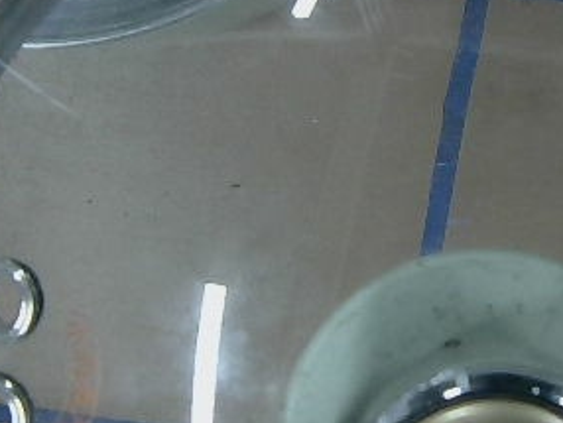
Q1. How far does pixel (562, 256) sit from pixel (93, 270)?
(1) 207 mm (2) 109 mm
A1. (1)

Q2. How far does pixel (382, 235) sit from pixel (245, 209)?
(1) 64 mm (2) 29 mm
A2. (1)

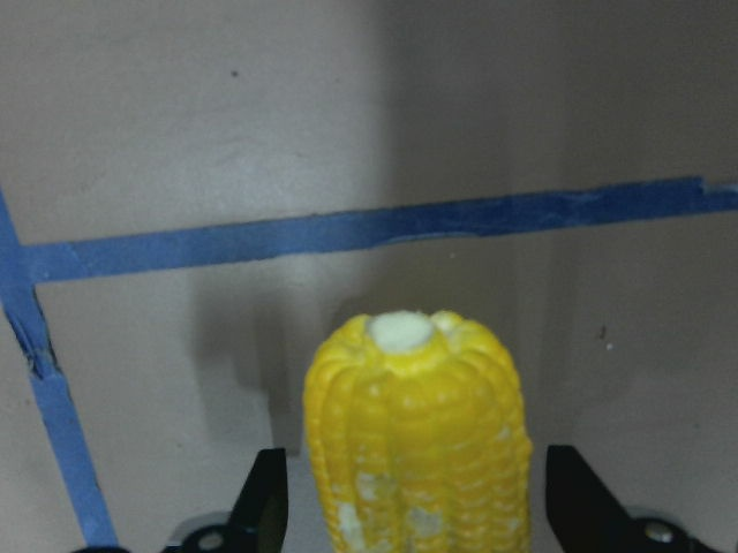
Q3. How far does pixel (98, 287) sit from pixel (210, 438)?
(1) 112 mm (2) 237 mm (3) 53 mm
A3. (3)

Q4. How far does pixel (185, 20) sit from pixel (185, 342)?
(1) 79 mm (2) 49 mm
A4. (1)

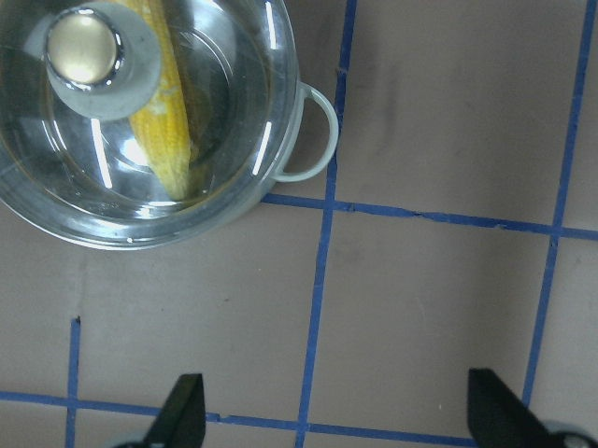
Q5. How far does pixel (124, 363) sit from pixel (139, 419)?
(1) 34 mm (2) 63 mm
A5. (2)

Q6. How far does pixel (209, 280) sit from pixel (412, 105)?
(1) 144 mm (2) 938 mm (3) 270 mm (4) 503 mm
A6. (3)

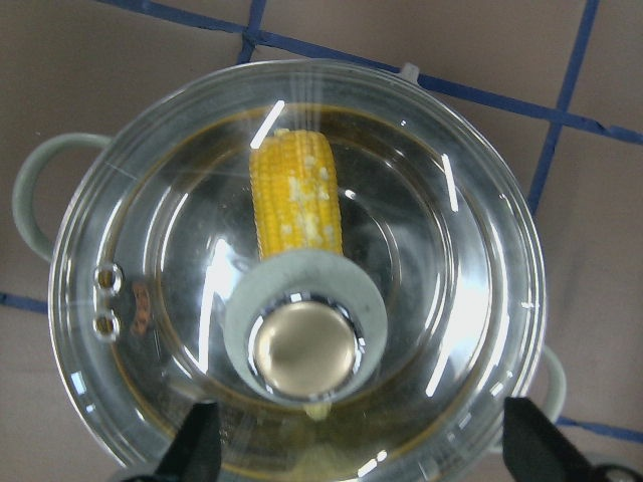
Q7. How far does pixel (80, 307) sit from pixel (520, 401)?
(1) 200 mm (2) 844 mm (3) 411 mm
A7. (1)

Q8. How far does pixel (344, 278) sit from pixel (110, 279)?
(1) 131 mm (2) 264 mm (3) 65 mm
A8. (1)

